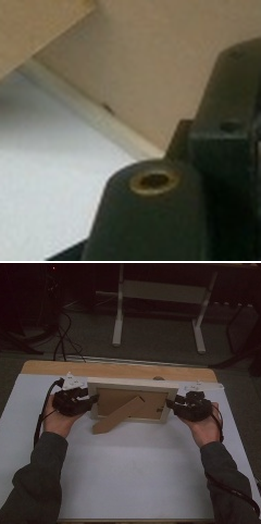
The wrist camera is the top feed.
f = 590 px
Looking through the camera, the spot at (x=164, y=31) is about 17.1 centimeters away.
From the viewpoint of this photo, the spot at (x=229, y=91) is 8.5 centimeters away.
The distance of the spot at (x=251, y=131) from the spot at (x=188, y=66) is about 10.3 centimeters.
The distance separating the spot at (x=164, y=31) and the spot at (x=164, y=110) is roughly 5.0 centimeters.
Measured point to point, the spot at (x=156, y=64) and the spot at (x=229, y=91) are 10.9 centimeters apart.
